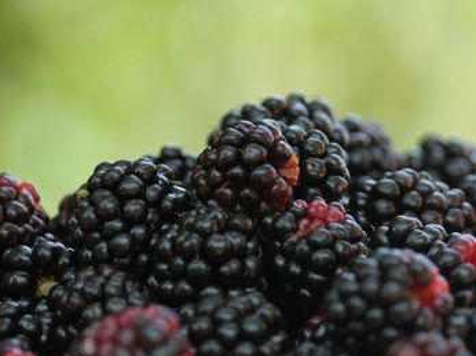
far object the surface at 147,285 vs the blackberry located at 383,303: The surface at 147,285.
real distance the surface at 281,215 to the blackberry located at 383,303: 1.3 in.
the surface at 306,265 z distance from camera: 7.1 in.
